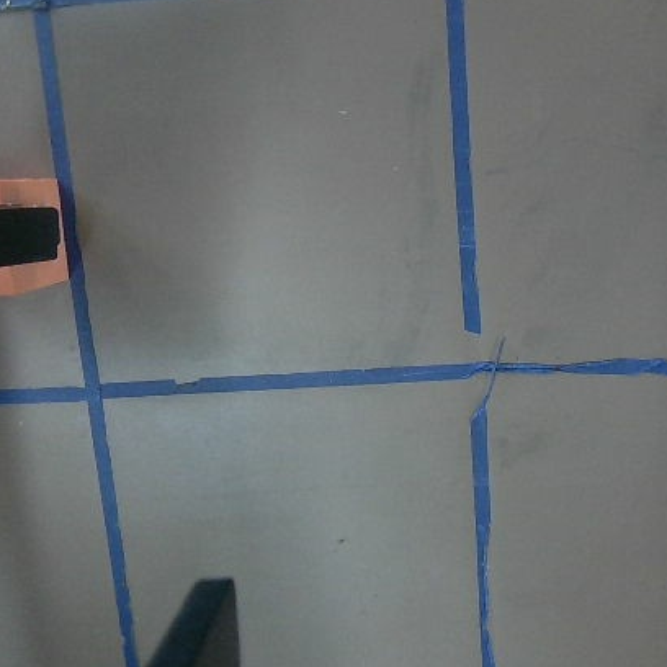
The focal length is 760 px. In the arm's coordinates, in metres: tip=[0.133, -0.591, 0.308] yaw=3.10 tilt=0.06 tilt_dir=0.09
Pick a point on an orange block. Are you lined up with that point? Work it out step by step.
Orange block: at (13, 280)
Spot straight below the gripper: (460, 357)
Gap right in the picture ≈ -0.242 m
Gap up in the picture ≈ 0.056 m
Picture right, in the arm's axes = (cos(yaw), sin(yaw)) = (cos(3.10), sin(3.10)) = (-0.999, 0.042)
Picture up, in the arm's axes = (-sin(yaw), cos(yaw)) = (-0.042, -0.999)
Move = gap right × picture right + gap up × picture up = -0.242 × (-0.999, 0.042) + 0.056 × (-0.042, -0.999) = (0.239, -0.066) m
Goal = tip + move = (0.133, -0.591) + (0.239, -0.066) = (0.372, -0.657) m
Length of the move = √(0.239² + (-0.066)²) = 0.248 m
Lined up (within 0.02 m)? 0.248 ≥ 0.02, so no
